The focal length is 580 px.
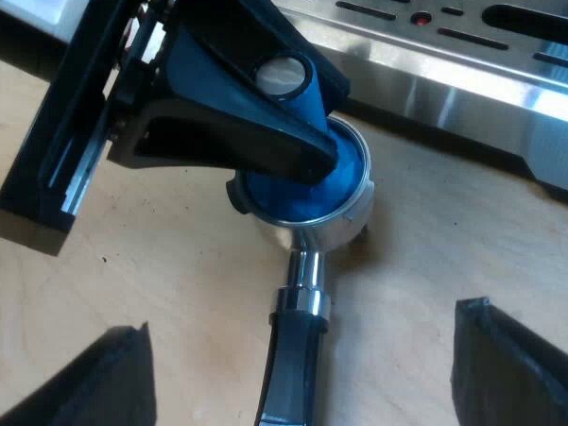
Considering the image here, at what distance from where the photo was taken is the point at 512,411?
0.09 meters

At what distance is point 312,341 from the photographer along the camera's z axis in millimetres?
241

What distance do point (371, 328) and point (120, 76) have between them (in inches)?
6.35

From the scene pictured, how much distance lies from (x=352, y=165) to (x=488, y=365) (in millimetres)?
152

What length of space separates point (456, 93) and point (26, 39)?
0.19 metres

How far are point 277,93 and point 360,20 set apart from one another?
13.3cm

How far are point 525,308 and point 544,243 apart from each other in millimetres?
37

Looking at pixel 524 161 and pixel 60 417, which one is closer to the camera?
pixel 60 417

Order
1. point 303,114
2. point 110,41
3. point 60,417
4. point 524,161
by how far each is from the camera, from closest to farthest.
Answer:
1. point 60,417
2. point 110,41
3. point 303,114
4. point 524,161

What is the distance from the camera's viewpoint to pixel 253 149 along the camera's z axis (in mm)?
204

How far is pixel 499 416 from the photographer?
0.09m

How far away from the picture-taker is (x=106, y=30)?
0.536 ft

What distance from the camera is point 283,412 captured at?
0.744 ft

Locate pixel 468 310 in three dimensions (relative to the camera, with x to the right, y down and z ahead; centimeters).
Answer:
(3.4, 1.8, 10.5)

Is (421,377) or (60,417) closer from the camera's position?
(60,417)

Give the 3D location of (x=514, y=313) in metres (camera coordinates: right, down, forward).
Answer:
(0.104, 0.045, 0.260)

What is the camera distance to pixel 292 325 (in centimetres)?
24.2

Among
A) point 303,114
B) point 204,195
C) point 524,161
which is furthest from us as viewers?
point 204,195

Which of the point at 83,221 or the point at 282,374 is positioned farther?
the point at 83,221

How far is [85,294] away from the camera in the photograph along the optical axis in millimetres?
311

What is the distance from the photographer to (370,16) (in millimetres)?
310

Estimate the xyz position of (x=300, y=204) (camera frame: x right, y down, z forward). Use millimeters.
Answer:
(7, -4, 237)

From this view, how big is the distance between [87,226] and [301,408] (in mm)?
177
